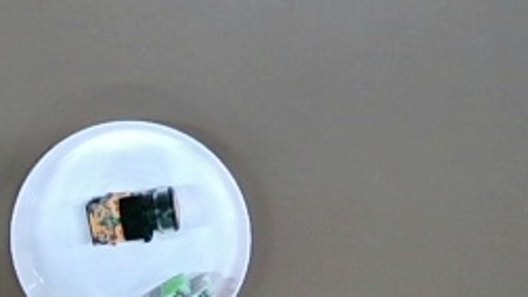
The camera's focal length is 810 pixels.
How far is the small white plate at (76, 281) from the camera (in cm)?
62.4
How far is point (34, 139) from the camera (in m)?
0.632
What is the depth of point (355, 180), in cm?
63.5
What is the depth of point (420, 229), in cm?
63.9
